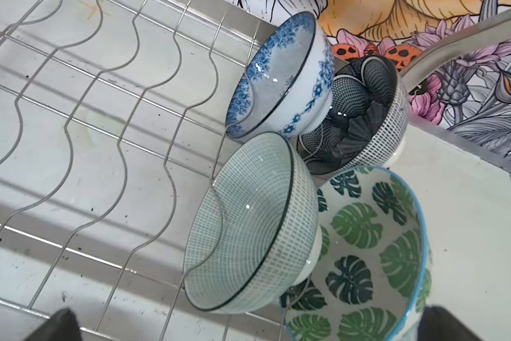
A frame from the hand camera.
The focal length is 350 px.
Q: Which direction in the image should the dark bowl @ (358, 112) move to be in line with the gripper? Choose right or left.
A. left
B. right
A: A
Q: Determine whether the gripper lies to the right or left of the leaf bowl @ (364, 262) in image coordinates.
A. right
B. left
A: B
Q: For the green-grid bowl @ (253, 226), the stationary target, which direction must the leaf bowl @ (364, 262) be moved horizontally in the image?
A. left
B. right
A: A
